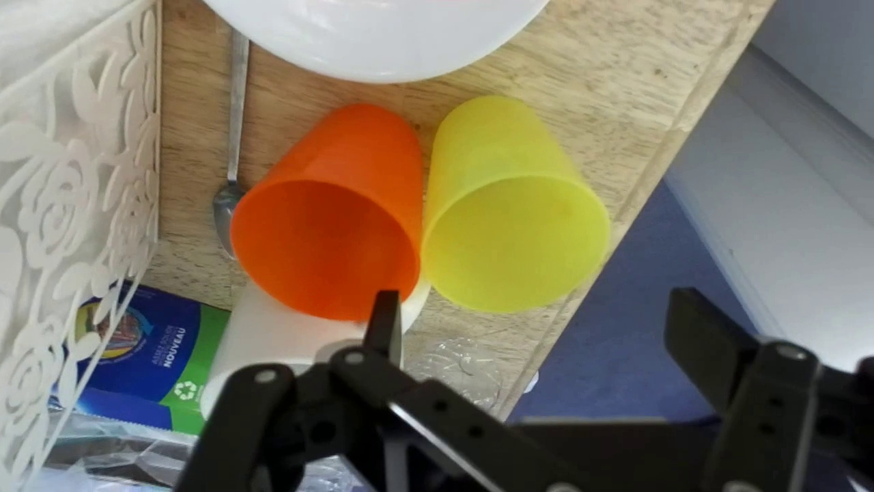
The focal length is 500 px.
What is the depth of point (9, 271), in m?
0.15
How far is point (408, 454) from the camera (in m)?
0.10
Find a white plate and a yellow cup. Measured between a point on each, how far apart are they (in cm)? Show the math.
White plate: pixel (384, 42), depth ≈ 21.0 cm
Yellow cup: pixel (517, 221), depth ≈ 20.4 cm
Offset across the image ≈ 9.3 cm
Depth offset = 21.0 - 20.4 = 0.6 cm
Distance = sqrt(offset across the image^2 + depth offset^2) = sqrt(9.3^2 + 0.6^2) = 9.3 cm
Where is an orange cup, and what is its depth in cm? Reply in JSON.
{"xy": [326, 224], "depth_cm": 23.6}
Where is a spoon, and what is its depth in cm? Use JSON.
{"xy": [237, 76], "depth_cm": 23.4}
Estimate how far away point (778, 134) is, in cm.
52.4
